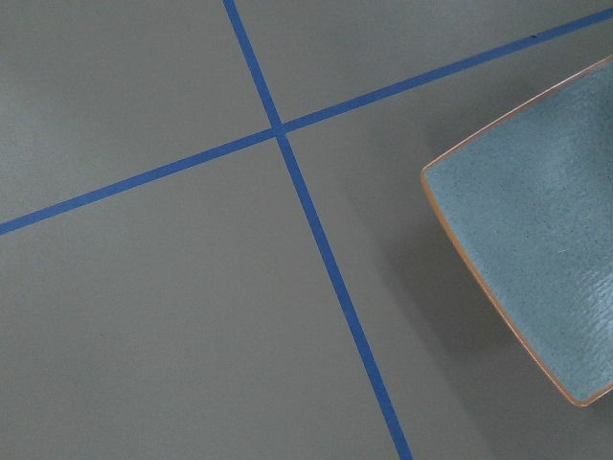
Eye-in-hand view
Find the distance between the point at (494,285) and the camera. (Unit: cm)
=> approximately 32.8 cm
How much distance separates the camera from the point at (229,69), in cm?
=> approximately 42.8 cm
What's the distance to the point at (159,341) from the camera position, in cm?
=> approximately 38.2 cm
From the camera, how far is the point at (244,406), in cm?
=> approximately 37.1 cm
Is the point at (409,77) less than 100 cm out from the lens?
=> yep
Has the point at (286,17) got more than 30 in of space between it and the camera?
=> nope
